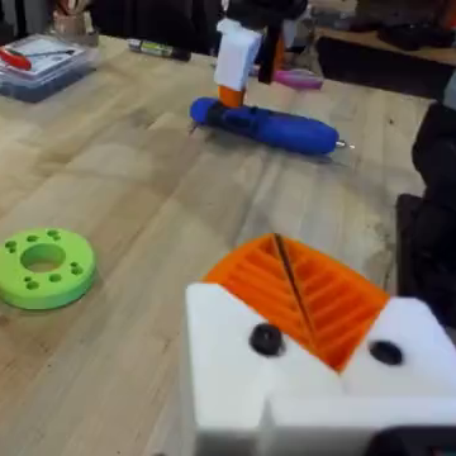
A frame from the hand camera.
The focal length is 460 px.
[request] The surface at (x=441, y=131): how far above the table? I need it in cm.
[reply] About 13.9 centimeters.
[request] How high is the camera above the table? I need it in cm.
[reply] About 28.5 centimeters.
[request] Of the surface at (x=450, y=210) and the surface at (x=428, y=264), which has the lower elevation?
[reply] The surface at (x=428, y=264).
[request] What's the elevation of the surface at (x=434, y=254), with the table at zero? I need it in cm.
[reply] About 2.9 centimeters.
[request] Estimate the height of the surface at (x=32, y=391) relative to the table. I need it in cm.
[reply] About 0.0 centimeters.
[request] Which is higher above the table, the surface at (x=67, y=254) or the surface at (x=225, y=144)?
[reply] The surface at (x=67, y=254).
